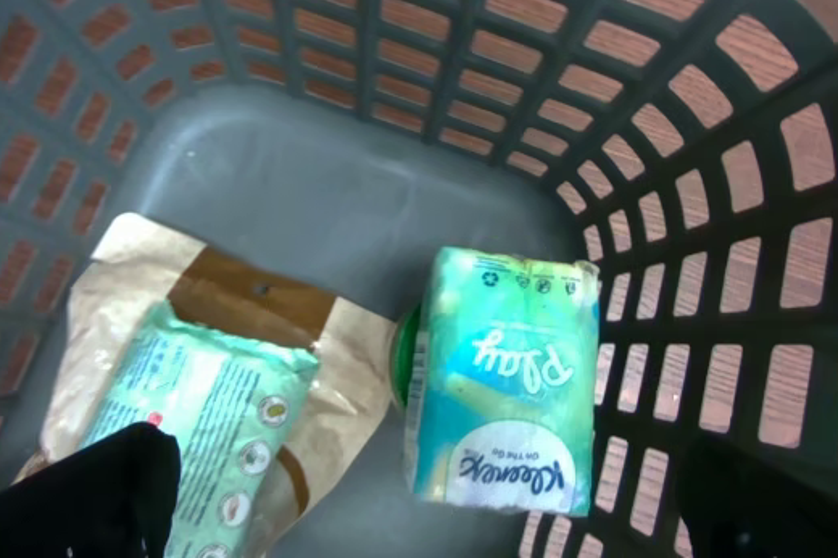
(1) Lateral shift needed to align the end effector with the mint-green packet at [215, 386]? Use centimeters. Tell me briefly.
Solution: 8.3 cm left, roughly.
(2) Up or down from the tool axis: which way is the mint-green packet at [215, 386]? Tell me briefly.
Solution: It's down.
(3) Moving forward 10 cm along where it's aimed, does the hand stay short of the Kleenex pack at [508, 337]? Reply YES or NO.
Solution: NO
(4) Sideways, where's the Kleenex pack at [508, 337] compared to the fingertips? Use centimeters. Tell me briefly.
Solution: From here, 2.6 cm right.
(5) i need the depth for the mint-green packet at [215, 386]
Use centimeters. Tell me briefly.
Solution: It's 21.2 cm away.
